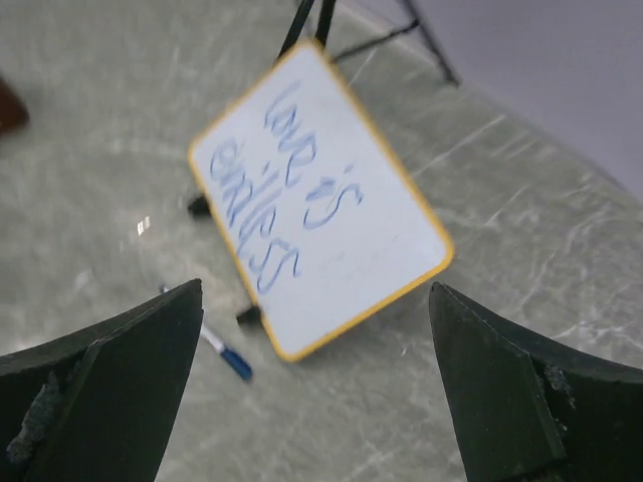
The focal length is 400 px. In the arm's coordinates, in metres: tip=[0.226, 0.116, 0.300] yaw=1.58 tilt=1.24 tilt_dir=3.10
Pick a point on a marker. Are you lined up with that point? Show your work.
Marker: at (233, 358)
Spot straight below the gripper: (291, 351)
Offset right in the image ≈ -0.061 m
Offset up in the image ≈ -0.006 m
Image right, in the arm's axes = (cos(yaw), sin(yaw)) = (cos(1.58), sin(1.58)) = (-0.009, 1.000)
Image up, in the arm's axes = (-sin(yaw), cos(yaw)) = (-1.000, -0.009)
Move = offset right × image right + offset up × image up = -0.061 × (-0.009, 1.000) + (-0.006) × (-1.000, -0.009) = (0.007, -0.061) m
Goal = tip + move = (0.226, 0.116) + (0.007, -0.061) = (0.233, 0.055) m
Length of the move = √(0.007² + (-0.061)²) = 0.061 m
Lined up (within 0.02 m)? 0.061 ≥ 0.02, so no
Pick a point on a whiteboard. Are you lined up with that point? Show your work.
Whiteboard: at (332, 233)
Spot straight below the gripper: (291, 351)
Offset right in the image ≈ 0.035 m
Offset up in the image ≈ 0.111 m
Image right, in the arm's axes = (cos(yaw), sin(yaw)) = (cos(1.58), sin(1.58)) = (-0.009, 1.000)
Image up, in the arm's axes = (-sin(yaw), cos(yaw)) = (-1.000, -0.009)
Move = offset right × image right + offset up × image up = 0.035 × (-0.009, 1.000) + 0.111 × (-1.000, -0.009) = (-0.111, 0.034) m
Goal = tip + move = (0.226, 0.116) + (-0.111, 0.034) = (0.115, 0.150) m
Length of the move = √((-0.111)² + 0.034²) = 0.116 m
Lined up (within 0.02 m)? 0.116 ≥ 0.02, so no
